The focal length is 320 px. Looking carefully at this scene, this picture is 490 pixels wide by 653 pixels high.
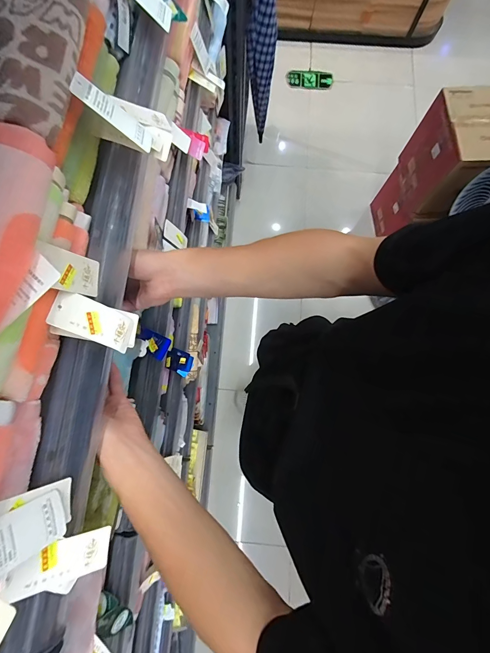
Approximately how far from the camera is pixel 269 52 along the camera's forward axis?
980mm

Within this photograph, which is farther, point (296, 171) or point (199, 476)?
point (296, 171)

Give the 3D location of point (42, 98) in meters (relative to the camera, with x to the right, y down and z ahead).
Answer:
(-0.157, -0.177, 0.232)

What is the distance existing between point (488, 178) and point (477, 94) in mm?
381

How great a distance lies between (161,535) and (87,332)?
0.708 feet

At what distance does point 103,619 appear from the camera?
16.94 inches

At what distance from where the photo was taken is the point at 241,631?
12.01 inches

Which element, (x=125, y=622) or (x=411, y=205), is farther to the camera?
(x=411, y=205)

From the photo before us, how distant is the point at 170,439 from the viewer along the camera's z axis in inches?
29.38

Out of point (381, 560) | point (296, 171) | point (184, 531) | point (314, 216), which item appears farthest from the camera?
point (314, 216)

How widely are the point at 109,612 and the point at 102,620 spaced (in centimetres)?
1.2

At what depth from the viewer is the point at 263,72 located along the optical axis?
3.408ft

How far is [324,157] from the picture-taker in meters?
1.661

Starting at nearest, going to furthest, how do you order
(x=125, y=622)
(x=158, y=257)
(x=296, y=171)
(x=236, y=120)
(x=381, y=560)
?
(x=381, y=560) < (x=158, y=257) < (x=125, y=622) < (x=236, y=120) < (x=296, y=171)

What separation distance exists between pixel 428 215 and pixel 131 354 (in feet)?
4.110

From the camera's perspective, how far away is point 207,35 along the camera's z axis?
0.722m

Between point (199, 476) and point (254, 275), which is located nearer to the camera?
point (254, 275)

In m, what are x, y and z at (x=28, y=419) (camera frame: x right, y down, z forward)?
(-0.185, 0.079, 0.267)

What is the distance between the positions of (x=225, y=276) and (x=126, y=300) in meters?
0.146

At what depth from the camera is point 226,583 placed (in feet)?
1.059

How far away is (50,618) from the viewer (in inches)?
10.99

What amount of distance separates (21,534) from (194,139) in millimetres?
630

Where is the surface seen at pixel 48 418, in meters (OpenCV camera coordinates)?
(-0.175, 0.081, 0.278)
